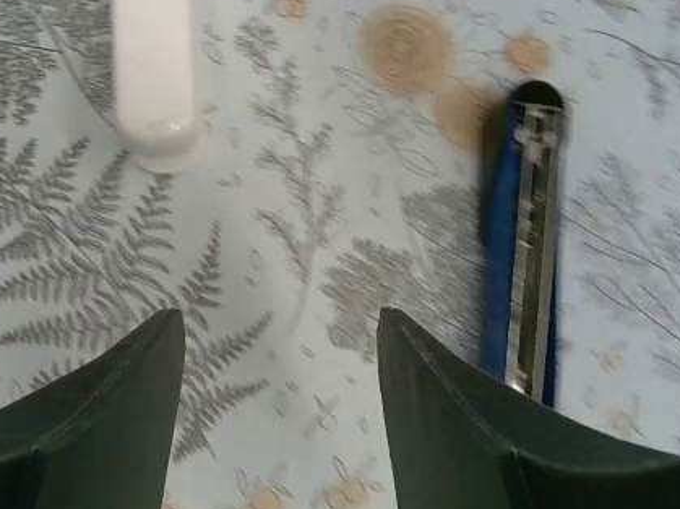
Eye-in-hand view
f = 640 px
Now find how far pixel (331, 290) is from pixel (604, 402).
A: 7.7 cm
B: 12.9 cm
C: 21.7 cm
B
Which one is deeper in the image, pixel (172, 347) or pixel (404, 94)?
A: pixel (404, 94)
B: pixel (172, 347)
A
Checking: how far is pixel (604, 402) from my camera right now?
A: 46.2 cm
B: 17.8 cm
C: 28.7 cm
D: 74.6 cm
C
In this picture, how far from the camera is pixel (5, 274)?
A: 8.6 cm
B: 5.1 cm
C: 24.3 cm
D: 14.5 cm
C
